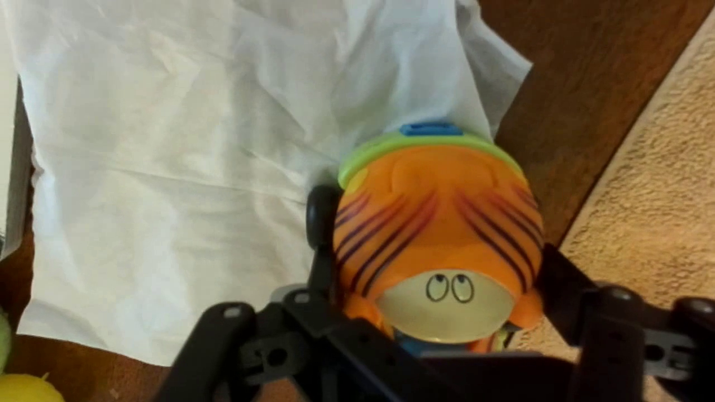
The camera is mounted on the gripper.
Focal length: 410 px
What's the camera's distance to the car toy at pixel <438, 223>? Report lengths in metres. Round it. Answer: about 0.13 m
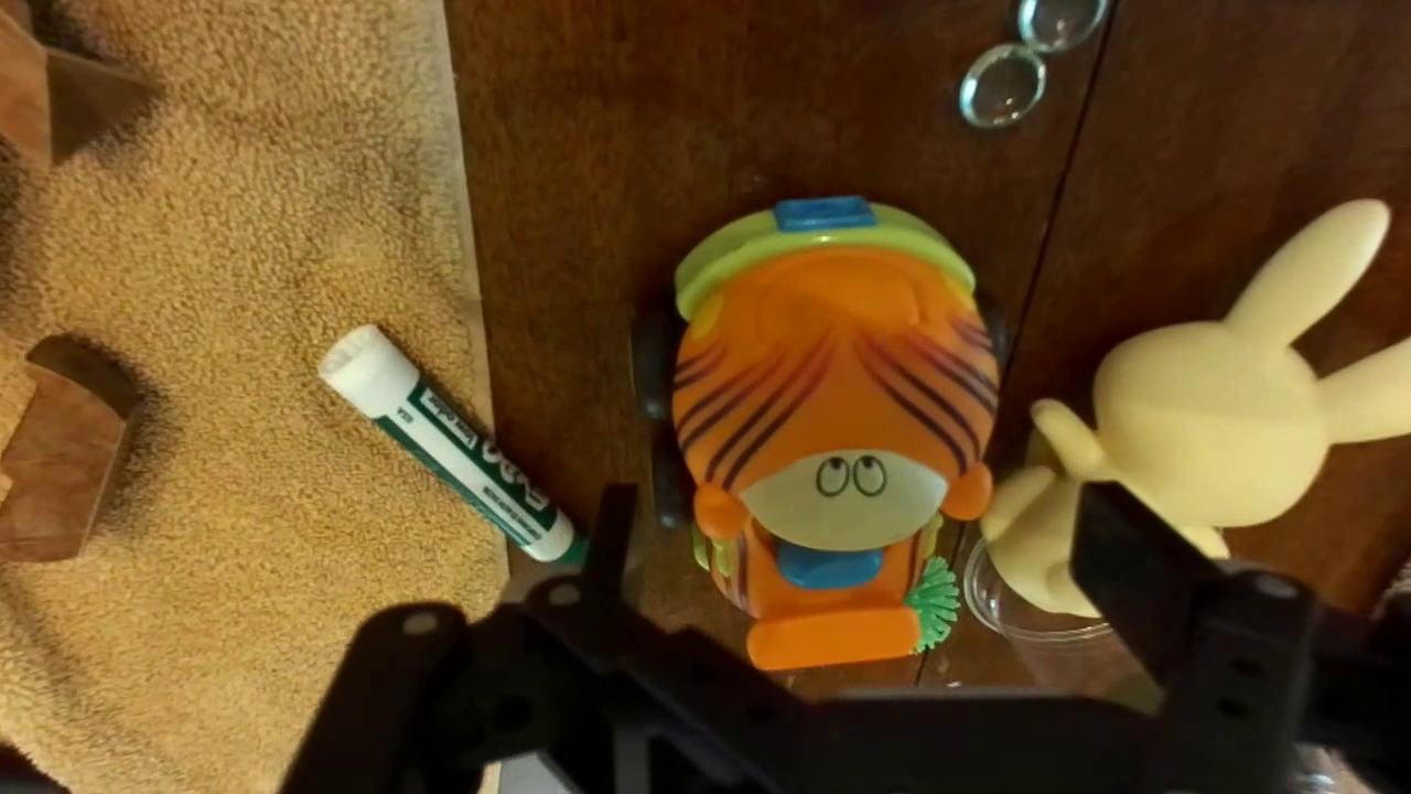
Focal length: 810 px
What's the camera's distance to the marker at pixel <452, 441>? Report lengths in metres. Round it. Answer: about 0.22 m
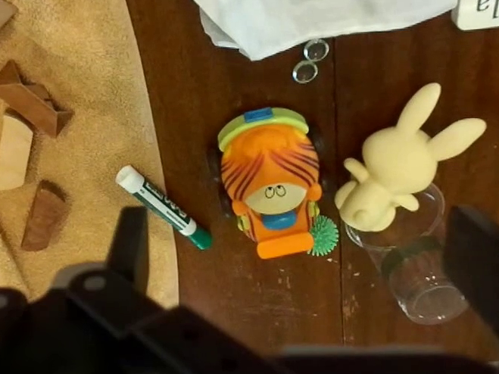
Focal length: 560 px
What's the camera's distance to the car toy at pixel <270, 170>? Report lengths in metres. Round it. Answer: about 0.42 m
